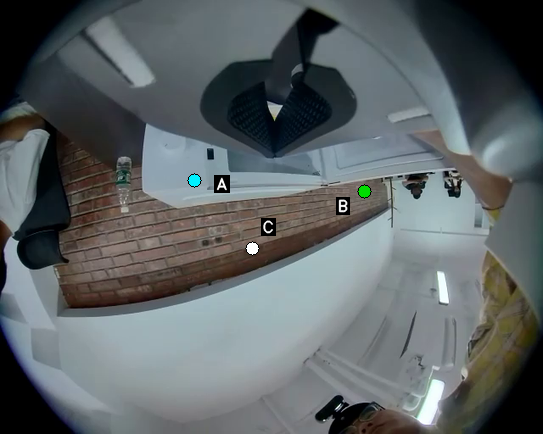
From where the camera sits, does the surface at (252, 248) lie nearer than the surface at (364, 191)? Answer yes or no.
yes
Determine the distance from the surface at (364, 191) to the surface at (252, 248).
approximately 199.4cm
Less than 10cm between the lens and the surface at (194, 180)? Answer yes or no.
no
